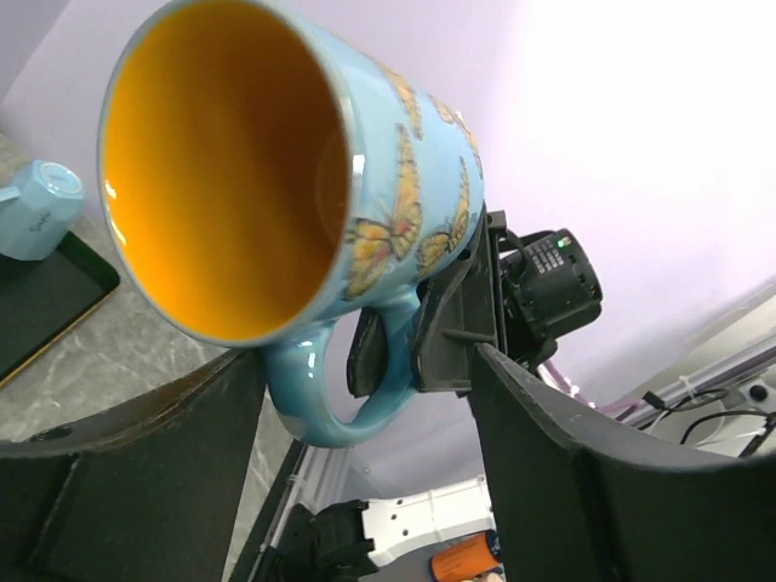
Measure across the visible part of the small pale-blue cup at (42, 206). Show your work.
Real span ≈ 12.8 cm
Edge pixels: (42, 160), (42, 260)
Apparent span = 260 - 160 = 100 px
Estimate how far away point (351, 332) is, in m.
0.797
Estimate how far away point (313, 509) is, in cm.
72.3
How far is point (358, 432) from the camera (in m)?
0.152
